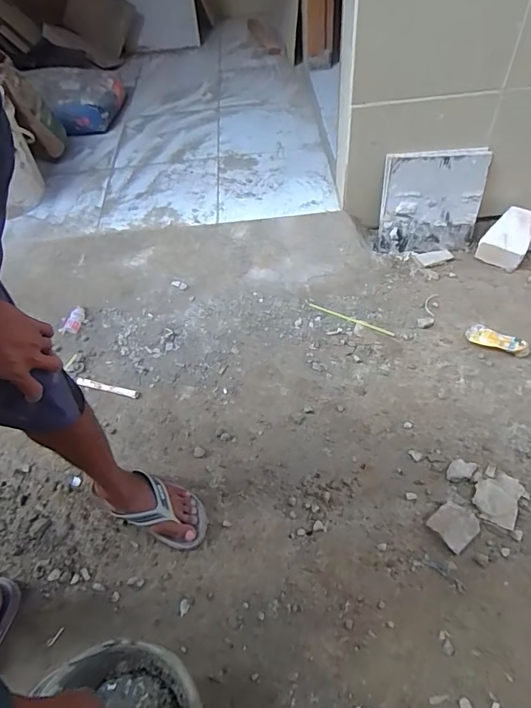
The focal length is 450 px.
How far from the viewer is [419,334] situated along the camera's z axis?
1.224 metres

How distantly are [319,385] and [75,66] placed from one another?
1.810 meters

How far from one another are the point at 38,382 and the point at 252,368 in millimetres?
630

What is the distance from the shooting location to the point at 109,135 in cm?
177.3

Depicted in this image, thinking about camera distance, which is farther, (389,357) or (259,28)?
(259,28)

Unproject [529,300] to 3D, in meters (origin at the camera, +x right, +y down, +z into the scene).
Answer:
(0.747, -0.152, 1.264)

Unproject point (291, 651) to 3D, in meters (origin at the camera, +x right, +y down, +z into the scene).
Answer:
(0.046, 0.521, 0.789)

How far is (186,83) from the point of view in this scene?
2028 mm

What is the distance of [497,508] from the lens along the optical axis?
91.6cm

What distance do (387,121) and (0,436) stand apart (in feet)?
4.148

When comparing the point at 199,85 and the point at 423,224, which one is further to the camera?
the point at 199,85

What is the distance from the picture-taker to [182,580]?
87.4 centimetres

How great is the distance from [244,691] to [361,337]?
2.721 feet

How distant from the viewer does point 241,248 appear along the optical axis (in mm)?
1373

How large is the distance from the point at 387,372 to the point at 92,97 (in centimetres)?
156.5

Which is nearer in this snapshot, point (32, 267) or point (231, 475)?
point (231, 475)

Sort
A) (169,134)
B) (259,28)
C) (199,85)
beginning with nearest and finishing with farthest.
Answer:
(169,134), (199,85), (259,28)

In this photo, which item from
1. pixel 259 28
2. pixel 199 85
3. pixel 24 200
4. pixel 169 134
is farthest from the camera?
pixel 259 28

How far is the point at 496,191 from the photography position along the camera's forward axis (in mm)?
1344

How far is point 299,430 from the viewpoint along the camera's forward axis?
1072mm

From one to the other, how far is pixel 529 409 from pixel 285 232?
0.826 metres

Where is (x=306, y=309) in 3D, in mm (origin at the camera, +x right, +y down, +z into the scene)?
(119, -128, 1292)

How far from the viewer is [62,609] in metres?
0.847
